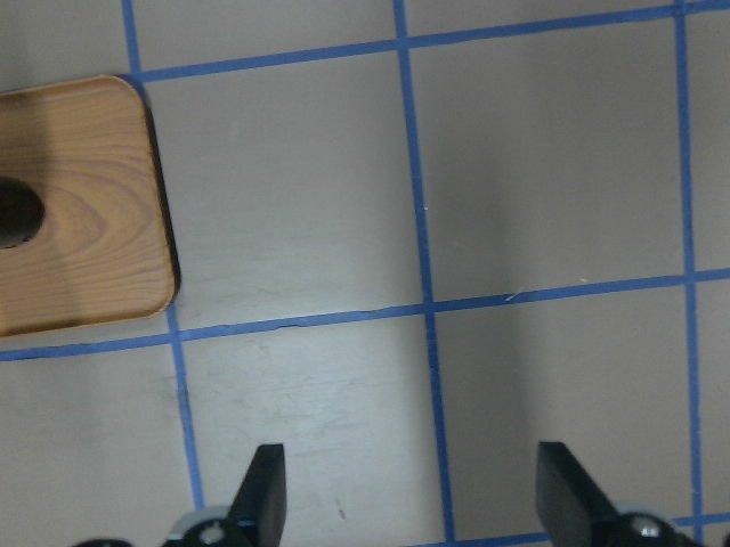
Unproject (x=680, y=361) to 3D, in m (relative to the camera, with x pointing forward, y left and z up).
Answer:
(0.493, -0.291, -0.084)

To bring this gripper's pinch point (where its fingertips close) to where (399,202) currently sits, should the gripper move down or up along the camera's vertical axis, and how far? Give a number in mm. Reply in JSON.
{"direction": "up", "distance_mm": 123}

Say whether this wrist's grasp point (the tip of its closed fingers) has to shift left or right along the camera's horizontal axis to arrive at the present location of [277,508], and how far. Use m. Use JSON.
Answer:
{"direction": "left", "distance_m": 0.036}

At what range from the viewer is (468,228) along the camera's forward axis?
48.5cm

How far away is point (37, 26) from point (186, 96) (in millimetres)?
149

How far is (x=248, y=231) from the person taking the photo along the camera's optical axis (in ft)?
1.607

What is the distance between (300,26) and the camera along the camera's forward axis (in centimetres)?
46.9

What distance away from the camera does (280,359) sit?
502 millimetres

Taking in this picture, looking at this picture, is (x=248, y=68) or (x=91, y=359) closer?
(x=248, y=68)

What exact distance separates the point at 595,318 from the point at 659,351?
68 mm

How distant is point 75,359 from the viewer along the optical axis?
1.662 feet

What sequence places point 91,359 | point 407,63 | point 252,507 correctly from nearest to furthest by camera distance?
point 252,507 < point 407,63 < point 91,359

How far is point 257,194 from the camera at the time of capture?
1.595ft

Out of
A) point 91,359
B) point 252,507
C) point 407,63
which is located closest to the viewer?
point 252,507

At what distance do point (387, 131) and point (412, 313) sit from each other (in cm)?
16.9

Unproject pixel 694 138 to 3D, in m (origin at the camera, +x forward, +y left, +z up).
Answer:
(0.472, -0.291, 0.120)

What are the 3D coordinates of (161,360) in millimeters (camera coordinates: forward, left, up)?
(505, 200, -85)

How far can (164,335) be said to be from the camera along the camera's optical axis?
502mm

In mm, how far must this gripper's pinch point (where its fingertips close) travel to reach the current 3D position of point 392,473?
377

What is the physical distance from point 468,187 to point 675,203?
0.619ft

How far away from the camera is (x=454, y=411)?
504 mm

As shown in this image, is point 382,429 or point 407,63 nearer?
point 407,63

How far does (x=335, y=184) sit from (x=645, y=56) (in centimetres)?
29.6

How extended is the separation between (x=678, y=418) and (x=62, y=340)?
23.31 inches

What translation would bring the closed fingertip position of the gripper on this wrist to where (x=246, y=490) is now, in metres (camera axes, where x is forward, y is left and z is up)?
(-0.036, 0.041, 0.007)

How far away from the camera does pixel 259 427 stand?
51.0 centimetres

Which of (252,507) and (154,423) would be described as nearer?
(252,507)
